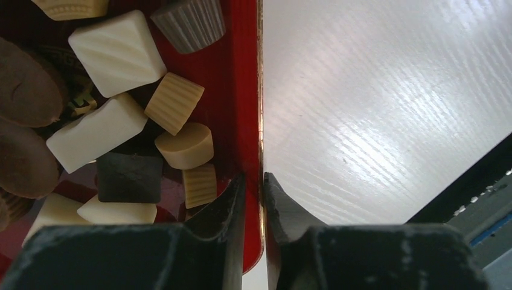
Relative to the gripper, how far over to the left or right is the chocolate seen at column 34, row 99?
A) 7.6 cm right
B) 7.6 cm left
=> B) 7.6 cm left
Which direction and how far sideways to align the fingertips with the red tray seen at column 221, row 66?
=> 1.4 cm left
How far should the end effector advance along its axis to be level with the red tray?
=> 1.5 cm
